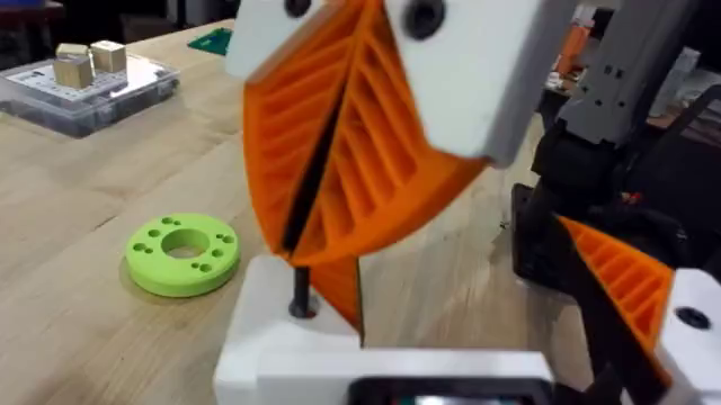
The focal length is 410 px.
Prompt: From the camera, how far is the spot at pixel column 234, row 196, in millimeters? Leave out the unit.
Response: 449

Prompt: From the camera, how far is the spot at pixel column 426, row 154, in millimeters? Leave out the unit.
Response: 112

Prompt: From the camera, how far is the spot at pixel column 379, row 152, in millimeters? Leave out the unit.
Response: 126

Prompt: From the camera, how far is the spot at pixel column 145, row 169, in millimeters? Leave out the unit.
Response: 455

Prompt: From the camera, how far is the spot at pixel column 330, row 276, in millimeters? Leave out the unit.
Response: 177

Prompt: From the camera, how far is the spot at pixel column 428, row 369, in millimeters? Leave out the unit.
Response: 84

